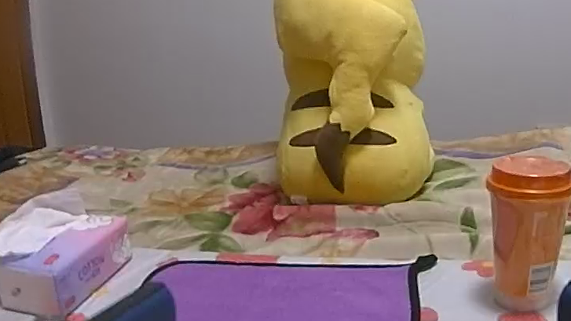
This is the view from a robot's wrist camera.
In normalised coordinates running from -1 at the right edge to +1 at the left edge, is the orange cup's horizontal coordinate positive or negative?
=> Negative
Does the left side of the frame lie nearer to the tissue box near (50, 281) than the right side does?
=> Yes
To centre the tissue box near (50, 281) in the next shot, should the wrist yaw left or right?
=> Left
